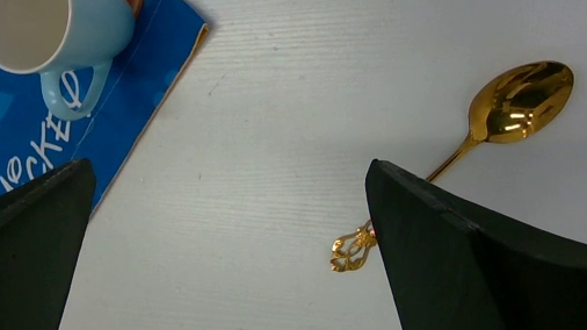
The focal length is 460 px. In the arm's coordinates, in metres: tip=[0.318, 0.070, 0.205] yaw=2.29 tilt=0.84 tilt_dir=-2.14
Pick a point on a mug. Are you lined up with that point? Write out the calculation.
Mug: pixel (49, 16)
Spot straight below the gripper: (313, 113)
Gap right in the image ≈ -0.187 m
Gap up in the image ≈ 0.073 m
Image right, in the arm's axes = (cos(yaw), sin(yaw)) = (cos(2.29), sin(2.29)) = (-0.659, 0.752)
Image up, in the arm's axes = (-sin(yaw), cos(yaw)) = (-0.752, -0.659)
Move = gap right · image right + gap up · image up = -0.187 · (-0.659, 0.752) + 0.073 · (-0.752, -0.659) = (0.068, -0.189) m
Goal = tip + move = (0.318, 0.070) + (0.068, -0.189) = (0.386, -0.119) m
Length of the move = √(0.068² + (-0.189)²) = 0.201 m
Lined up (within 0.02 m)? 0.201 ≥ 0.02, so no
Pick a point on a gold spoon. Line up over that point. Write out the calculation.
Gold spoon: pixel (526, 97)
Spot straight below the gripper: (313, 113)
Gap right in the image ≈ 0.133 m
Gap up in the image ≈ 0.015 m
Image right, in the arm's axes = (cos(yaw), sin(yaw)) = (cos(2.29), sin(2.29)) = (-0.659, 0.752)
Image up, in the arm's axes = (-sin(yaw), cos(yaw)) = (-0.752, -0.659)
Move = gap right · image right + gap up · image up = 0.133 · (-0.659, 0.752) + 0.015 · (-0.752, -0.659) = (-0.099, 0.090) m
Goal = tip + move = (0.318, 0.070) + (-0.099, 0.090) = (0.219, 0.160) m
Length of the move = √((-0.099)² + 0.090²) = 0.134 m
Lined up to begin with (within 0.02 m)? 0.134 ≥ 0.02, so no
